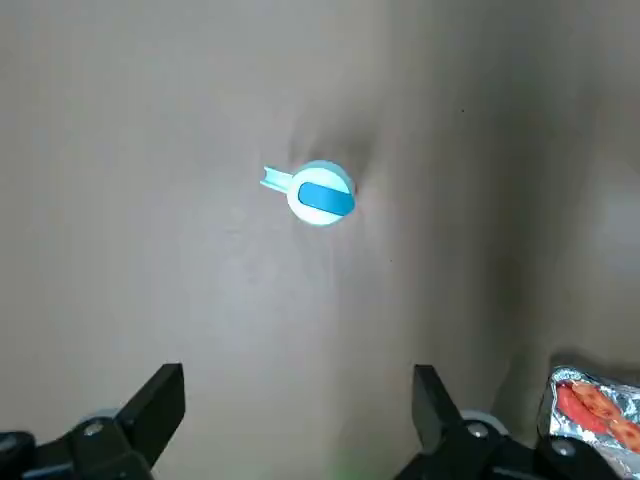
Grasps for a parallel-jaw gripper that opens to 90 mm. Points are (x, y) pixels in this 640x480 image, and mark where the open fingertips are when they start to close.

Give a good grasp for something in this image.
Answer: [[285, 170], [360, 213]]

